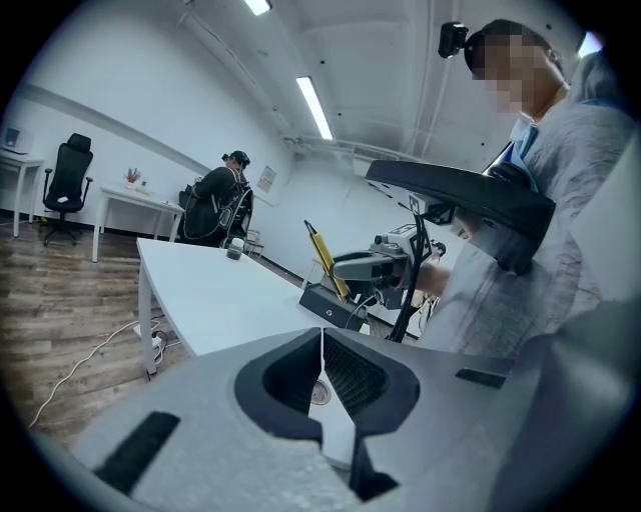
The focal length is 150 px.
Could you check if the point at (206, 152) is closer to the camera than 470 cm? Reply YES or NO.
YES

